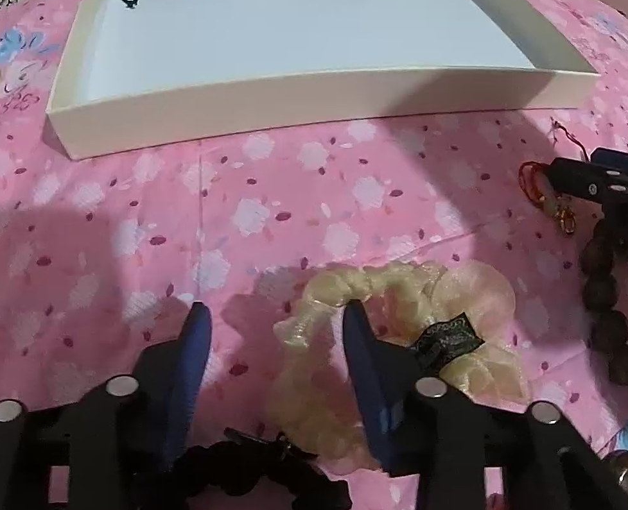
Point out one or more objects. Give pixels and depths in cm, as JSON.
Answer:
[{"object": "cream scrunchie", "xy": [410, 314], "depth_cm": 12.3}]

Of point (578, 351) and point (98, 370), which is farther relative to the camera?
point (578, 351)

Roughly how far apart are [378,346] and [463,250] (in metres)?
0.08

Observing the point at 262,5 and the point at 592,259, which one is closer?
the point at 592,259

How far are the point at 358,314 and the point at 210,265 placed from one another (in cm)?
6.5

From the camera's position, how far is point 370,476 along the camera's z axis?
0.387 feet

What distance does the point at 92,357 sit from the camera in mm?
124

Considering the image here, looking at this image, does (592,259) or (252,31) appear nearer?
(592,259)

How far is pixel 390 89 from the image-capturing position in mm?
177

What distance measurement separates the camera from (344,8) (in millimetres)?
244

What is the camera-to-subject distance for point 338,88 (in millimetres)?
168

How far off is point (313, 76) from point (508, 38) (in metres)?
0.21

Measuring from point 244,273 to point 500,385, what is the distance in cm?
9.9

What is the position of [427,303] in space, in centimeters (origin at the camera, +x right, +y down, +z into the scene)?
(3.7, 1.6, 12.4)

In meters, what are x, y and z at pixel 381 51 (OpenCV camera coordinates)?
(0.045, -0.126, 0.223)

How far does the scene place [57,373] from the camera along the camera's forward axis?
11.8 centimetres

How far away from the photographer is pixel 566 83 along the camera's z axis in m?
0.20

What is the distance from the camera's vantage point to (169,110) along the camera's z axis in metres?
0.15
